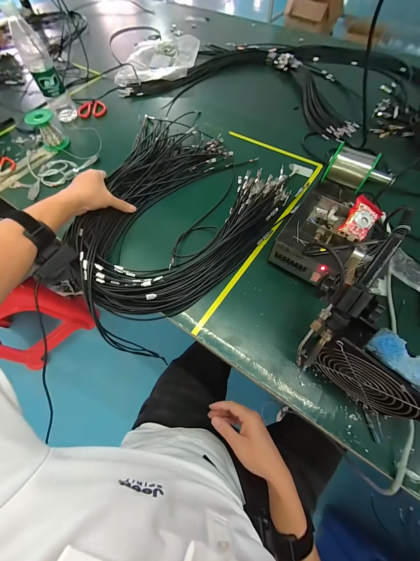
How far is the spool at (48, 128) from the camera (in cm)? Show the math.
Edge pixels: (32, 110), (64, 149)
Real span ≈ 13.4 cm
Span in the image = √((64 − 32)² + (149 − 110)²) = 50 px
Focal length ≈ 220 px
Depth = focal length × real span / span in the image = 220 × 13.4 / 50 = 59.0 cm
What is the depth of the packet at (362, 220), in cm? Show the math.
Edge pixels: (372, 202), (346, 238)
Real span ≈ 7.2 cm
Span in the image = √((372 − 346)² + (238 − 202)²) = 44 px
Depth = focal length × real span / span in the image = 220 × 7.2 / 44 = 36.0 cm
